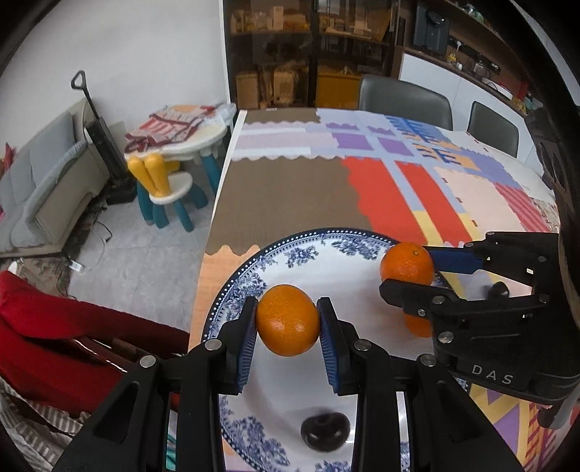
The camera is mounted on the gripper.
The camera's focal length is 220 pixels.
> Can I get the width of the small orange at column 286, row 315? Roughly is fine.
30 millimeters
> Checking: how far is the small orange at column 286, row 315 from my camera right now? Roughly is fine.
98 millimeters
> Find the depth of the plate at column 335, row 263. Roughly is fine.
188 millimeters
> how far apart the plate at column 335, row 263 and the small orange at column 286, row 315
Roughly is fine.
101 millimeters
